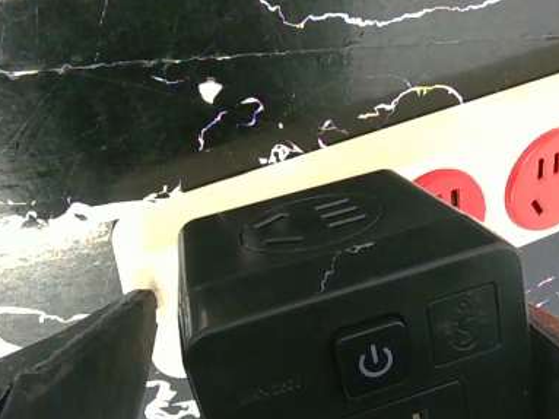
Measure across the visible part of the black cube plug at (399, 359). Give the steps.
True span: about 5.8 cm
Endpoints: (200, 413), (527, 325)
Span in pixels = sqrt((527 - 200)^2 + (413 - 325)^2) = 339 px
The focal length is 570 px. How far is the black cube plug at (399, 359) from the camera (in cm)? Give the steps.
Depth = focal length * true span / span in pixels = 570 * 5.8 / 339 = 9.8 cm
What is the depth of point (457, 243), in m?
0.098
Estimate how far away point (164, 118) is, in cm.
16.2
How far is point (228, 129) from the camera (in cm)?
17.1
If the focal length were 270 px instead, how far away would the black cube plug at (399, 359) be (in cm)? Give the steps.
Depth = focal length * true span / span in pixels = 270 * 5.8 / 339 = 4.6 cm
